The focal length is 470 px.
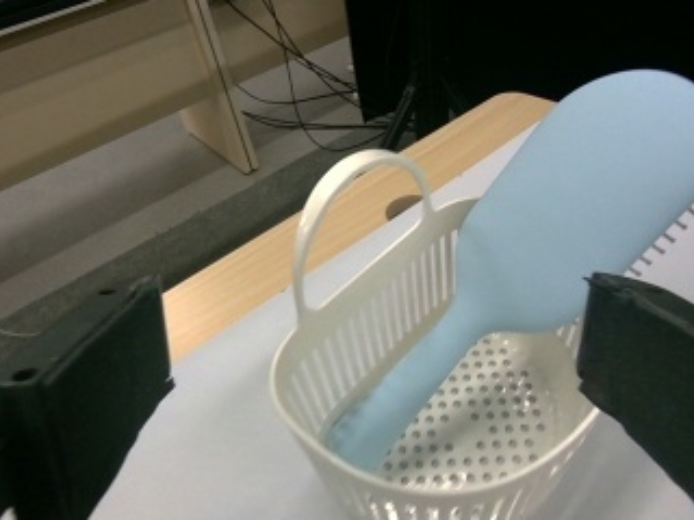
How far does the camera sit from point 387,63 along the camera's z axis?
1669 mm

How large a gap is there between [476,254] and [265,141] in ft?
6.395

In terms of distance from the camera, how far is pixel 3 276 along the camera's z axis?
162.4 cm

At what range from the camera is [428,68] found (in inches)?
45.51

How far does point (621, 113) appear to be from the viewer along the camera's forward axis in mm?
185

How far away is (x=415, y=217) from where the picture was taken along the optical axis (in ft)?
1.357

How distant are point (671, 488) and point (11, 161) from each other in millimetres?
1640

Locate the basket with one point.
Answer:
(311, 423)

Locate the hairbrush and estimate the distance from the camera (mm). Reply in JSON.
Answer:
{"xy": [573, 217], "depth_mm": 190}

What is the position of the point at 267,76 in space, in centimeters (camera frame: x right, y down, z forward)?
(-40.9, -94.3, 240.9)

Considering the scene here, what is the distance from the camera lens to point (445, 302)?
289 mm

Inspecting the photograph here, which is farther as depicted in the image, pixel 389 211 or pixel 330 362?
pixel 389 211

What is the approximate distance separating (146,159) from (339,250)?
196.7 centimetres

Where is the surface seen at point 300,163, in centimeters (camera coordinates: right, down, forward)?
(-18.7, -38.5, 187.6)

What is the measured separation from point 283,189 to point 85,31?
2.561ft

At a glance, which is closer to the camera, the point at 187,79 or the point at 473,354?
the point at 473,354

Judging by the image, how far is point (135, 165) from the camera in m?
2.067

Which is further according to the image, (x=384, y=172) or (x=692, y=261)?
(x=384, y=172)

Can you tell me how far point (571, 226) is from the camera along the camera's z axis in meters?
0.190
